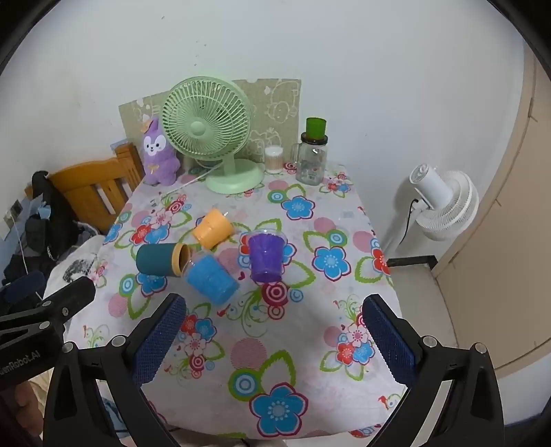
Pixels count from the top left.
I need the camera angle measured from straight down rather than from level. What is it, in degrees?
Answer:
about 45 deg
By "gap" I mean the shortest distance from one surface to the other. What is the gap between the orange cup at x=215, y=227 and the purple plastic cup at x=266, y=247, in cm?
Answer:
about 6.3 cm
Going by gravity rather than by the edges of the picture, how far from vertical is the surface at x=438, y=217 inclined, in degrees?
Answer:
about 29 deg
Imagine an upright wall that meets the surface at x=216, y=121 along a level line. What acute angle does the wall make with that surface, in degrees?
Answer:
about 3 deg
